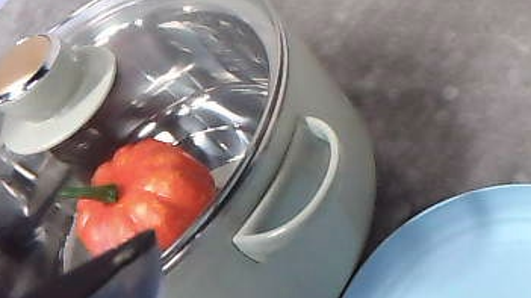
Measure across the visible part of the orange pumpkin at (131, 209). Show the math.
Physical span ≈ 7.5 cm
Edges: (91, 253), (185, 152)
Apparent span = √((185 − 91)² + (253 − 152)²) = 138 px
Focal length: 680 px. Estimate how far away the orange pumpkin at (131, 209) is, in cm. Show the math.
Distance from the camera = focal length × physical span ÷ apparent span = 680 × 7.5 ÷ 138 = 37.0 cm
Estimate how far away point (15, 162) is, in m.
0.441
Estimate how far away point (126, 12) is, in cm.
43.7
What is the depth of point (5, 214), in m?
0.427
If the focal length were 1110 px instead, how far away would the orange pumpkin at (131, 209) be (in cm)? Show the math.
Distance from the camera = focal length × physical span ÷ apparent span = 1110 × 7.5 ÷ 138 = 60.3 cm
